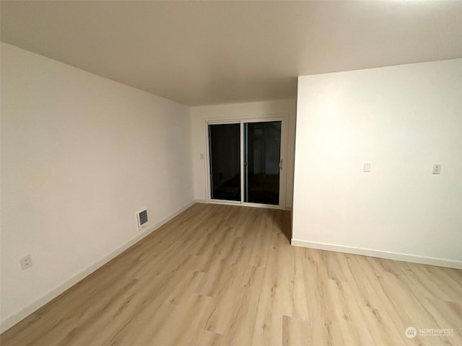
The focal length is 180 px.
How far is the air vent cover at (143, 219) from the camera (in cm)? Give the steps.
Endpoints: (140, 210), (142, 227)
Physical span ≈ 27.5 cm
Span in the image = √((142 − 140)² + (227 − 210)²) = 17 px
Distance = focal length × physical span / span in the image = 180 × 27.5 / 17 = 291.2 cm
